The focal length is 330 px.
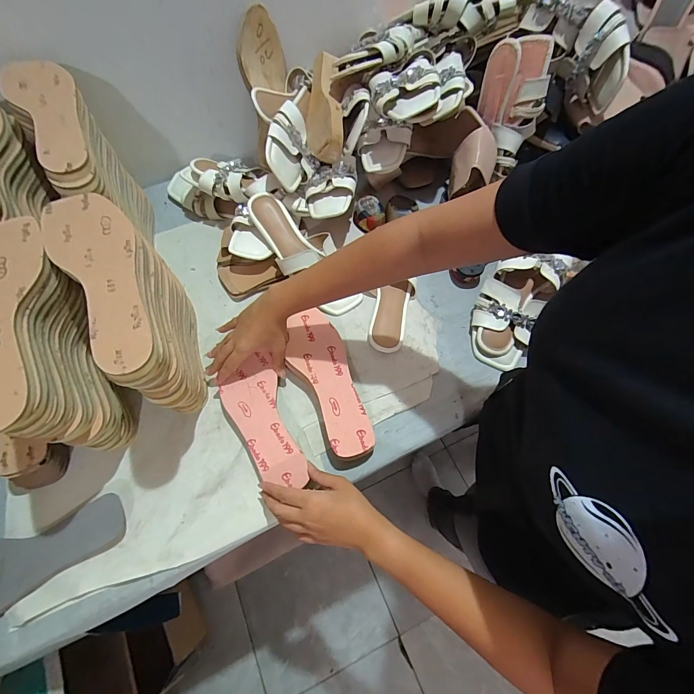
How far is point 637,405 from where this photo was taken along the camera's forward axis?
0.18 m

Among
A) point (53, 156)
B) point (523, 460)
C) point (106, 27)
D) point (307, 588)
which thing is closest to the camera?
point (523, 460)

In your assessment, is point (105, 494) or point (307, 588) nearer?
point (105, 494)

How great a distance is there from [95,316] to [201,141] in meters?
0.52

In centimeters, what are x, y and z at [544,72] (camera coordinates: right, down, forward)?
(28.9, -40.2, 49.0)

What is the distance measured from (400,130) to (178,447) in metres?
0.61

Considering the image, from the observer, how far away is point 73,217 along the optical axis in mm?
368

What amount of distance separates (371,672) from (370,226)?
1.20 meters

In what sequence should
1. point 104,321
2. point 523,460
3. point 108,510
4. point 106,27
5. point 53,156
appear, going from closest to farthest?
point 523,460
point 104,321
point 53,156
point 108,510
point 106,27

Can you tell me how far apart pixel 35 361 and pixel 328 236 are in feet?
1.29

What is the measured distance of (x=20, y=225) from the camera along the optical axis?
1.191 ft

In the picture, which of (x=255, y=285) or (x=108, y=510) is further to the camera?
(x=255, y=285)

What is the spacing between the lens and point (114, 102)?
0.54 meters

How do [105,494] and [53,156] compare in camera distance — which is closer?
[53,156]

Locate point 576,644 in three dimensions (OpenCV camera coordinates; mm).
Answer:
(182, 236, 266)

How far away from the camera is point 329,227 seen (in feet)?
2.07

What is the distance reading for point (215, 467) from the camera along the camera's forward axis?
45.7 centimetres

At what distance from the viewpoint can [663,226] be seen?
0.607 ft

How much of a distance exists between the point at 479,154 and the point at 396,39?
0.706 ft

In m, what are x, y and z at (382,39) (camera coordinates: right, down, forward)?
(0.055, -0.467, 0.509)

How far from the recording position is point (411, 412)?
1.598 feet

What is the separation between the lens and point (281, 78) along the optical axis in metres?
0.57

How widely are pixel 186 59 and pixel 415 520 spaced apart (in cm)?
128.5
